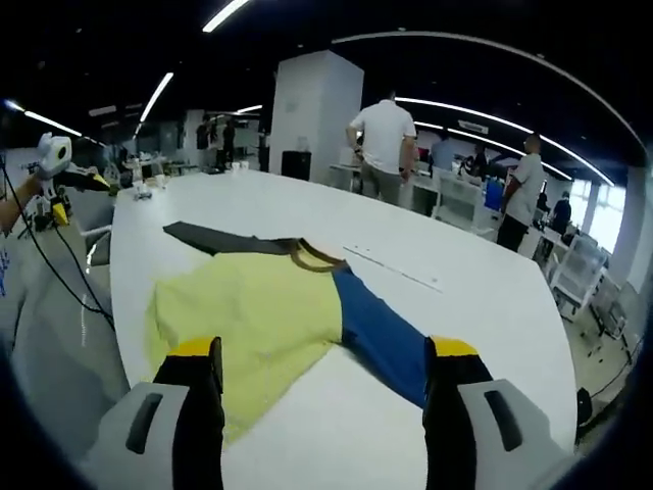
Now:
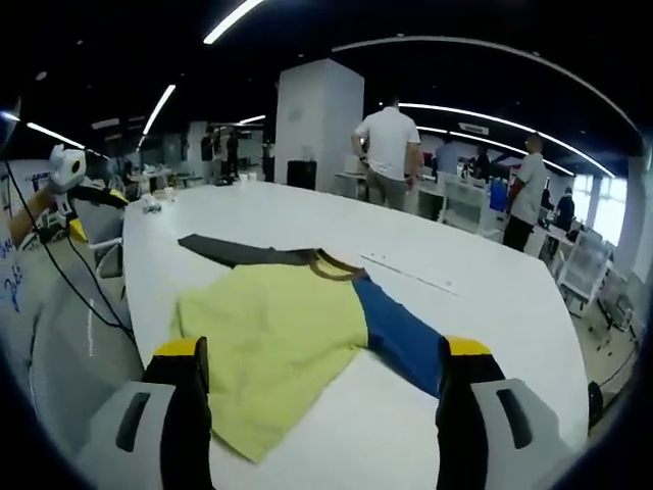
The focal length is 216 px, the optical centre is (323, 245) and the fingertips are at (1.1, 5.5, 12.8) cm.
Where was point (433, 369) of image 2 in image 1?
[410, 368]
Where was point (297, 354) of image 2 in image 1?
[267, 346]
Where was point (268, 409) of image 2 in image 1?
[234, 400]
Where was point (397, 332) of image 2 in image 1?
[376, 328]
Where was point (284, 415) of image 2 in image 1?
[250, 407]
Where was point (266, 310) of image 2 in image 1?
[240, 299]
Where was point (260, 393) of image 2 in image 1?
[227, 383]
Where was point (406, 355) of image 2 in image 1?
[381, 353]
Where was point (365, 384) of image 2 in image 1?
[337, 380]
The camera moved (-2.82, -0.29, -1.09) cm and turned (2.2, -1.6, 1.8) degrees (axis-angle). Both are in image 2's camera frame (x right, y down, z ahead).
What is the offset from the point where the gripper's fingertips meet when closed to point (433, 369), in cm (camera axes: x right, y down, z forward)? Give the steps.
In image 1: (410, 368)
Lens distortion: too large to triangulate
Estimated depth ≈ 25.6 cm
Right of the camera ≈ 16.6 cm
Down from the camera ≈ 18.6 cm
Offset = (right, down, depth) - fingertips = (16.6, 18.6, 25.6) - (1.1, 5.5, 12.8) = (15.5, 13.1, 12.8) cm
Between the fingers? no
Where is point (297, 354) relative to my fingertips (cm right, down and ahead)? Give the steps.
In image 1: (267, 346)
Lens distortion: too large to triangulate
Estimated depth ≈ 28.4 cm
Right of the camera ≈ -3.7 cm
Down from the camera ≈ 15.8 cm
Offset = (right, down, depth) - fingertips = (-3.7, 15.8, 28.4) - (1.1, 5.5, 12.8) = (-4.8, 10.3, 15.6) cm
Between the fingers? no
